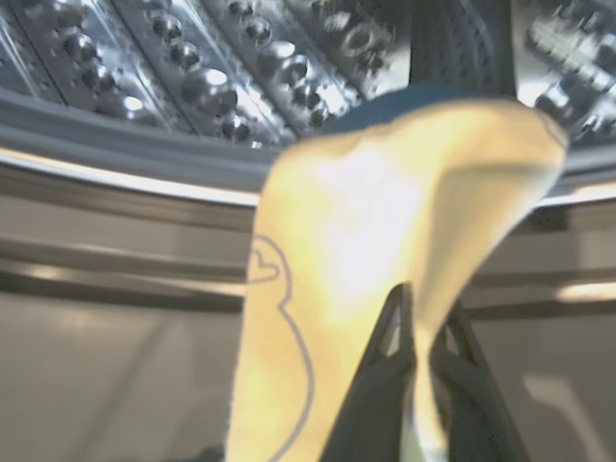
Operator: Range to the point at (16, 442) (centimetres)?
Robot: 11.6 cm.
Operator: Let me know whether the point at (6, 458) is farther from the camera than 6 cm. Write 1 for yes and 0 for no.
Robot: 1
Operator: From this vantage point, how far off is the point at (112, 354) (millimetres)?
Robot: 127 mm.
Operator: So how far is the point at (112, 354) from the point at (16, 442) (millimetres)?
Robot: 24 mm.
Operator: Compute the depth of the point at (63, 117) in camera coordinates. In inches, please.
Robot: 6.2 in.
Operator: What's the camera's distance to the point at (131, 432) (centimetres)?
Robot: 11.9 cm.
